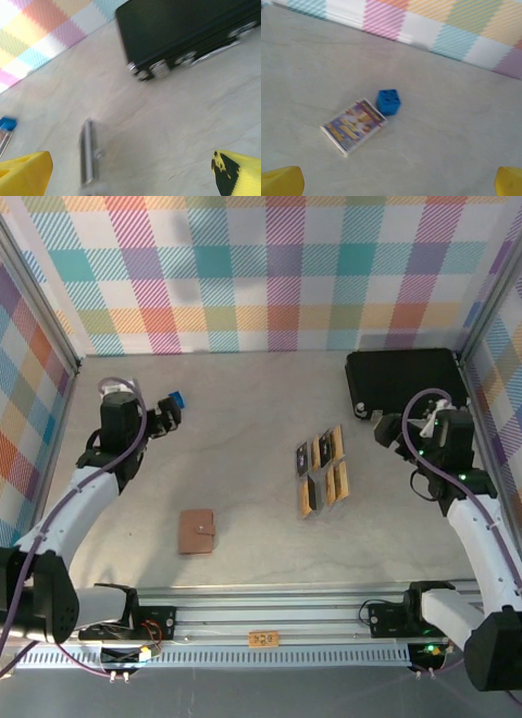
Q: Checking: how far is the blue block at <389, 101> from my camera right now? A rough figure will do.
A: 0.32 meters.
Q: Checking: how far is the printed box at <354, 125> from my camera right now? A rough figure will do.
A: 0.30 meters.
Q: Checking: how far is point <485, 135> from my camera right now? A rough figure will do.
A: 0.37 meters.
Q: Checking: how far is point <491, 26> from my camera right now? A rough figure will do.
A: 0.41 meters.
Q: Checking: how far is point <395, 175> from my camera right now? A rough figure will do.
A: 0.29 meters.
